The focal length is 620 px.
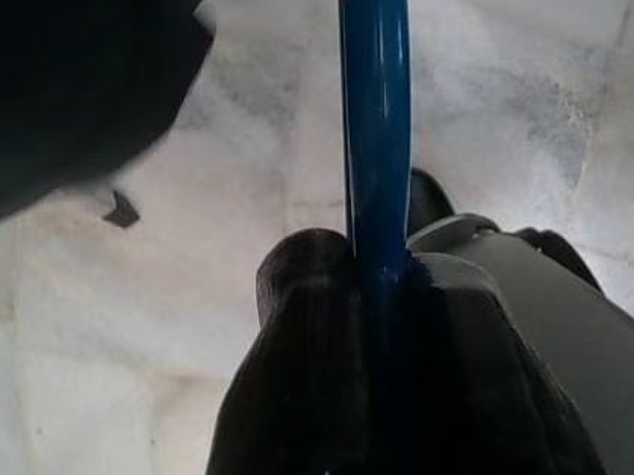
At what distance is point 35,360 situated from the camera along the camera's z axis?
679 mm

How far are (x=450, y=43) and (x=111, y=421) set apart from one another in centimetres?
53.7

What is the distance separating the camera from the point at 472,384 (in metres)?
0.07

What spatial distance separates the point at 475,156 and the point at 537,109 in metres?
0.07

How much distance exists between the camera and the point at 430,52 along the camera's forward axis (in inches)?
22.58

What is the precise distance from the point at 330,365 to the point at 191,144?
22.25 inches

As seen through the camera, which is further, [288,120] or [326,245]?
[288,120]

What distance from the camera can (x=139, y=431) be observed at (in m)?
0.69

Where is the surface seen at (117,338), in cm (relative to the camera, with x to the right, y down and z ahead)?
(-21.3, 10.8, 66.6)

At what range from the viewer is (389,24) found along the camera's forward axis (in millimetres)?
81

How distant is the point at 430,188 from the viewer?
0.59 m

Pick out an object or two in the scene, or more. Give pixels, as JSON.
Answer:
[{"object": "blue hanger", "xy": [372, 67]}]

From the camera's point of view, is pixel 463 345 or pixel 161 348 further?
pixel 161 348

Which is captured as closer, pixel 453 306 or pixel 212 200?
pixel 453 306

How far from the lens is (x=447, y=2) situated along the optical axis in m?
0.56

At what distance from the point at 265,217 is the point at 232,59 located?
0.516 feet

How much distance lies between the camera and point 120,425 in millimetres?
694

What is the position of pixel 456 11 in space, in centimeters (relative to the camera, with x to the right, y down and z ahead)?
(13.0, -21.1, 56.4)
